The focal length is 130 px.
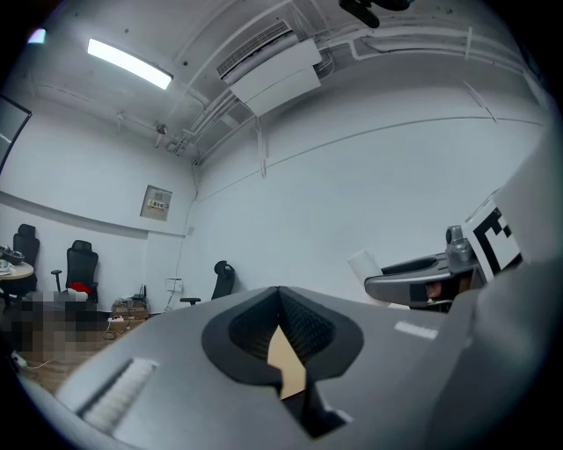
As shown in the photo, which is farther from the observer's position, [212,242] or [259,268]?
[212,242]

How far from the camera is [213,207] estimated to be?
6.458ft

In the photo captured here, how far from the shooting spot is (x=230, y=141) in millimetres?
2136

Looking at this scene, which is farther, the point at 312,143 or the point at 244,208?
the point at 244,208

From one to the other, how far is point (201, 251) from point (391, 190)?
240.8 centimetres

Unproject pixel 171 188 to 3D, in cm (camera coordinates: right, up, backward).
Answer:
(-206.3, 66.2, -209.7)

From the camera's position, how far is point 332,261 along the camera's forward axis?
0.902m

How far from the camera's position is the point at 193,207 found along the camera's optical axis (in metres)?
2.405

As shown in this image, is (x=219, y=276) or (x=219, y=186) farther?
(x=219, y=186)

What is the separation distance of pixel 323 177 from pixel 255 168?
905mm

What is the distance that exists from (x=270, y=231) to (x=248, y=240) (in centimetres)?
30.0

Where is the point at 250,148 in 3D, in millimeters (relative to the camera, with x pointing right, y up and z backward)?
(-417, 1087, -1777)

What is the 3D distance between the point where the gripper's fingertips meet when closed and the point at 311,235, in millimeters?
955

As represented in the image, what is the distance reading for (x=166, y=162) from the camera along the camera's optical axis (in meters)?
2.016

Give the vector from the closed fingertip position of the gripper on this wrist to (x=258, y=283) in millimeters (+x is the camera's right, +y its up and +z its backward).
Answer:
(-207, -535, -1102)

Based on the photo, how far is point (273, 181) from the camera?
1381 millimetres

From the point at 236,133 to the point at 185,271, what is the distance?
269.6 cm

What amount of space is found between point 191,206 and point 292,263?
8.018ft

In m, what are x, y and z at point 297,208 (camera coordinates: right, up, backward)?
(0.166, 0.125, -1.148)

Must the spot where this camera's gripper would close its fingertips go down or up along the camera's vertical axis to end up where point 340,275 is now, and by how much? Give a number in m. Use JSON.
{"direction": "down", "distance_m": 0.317}

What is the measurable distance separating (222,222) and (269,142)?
1.250 m

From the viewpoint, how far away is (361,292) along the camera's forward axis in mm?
745

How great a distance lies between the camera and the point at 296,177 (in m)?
1.231

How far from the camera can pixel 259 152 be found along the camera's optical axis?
155.2 centimetres

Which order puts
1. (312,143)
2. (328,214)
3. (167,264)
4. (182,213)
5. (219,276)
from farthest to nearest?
(182,213) → (167,264) → (219,276) → (312,143) → (328,214)

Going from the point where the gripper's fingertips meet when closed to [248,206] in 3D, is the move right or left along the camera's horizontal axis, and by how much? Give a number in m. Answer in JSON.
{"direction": "left", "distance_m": 0.357}

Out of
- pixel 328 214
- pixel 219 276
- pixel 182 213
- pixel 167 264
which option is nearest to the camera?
pixel 328 214
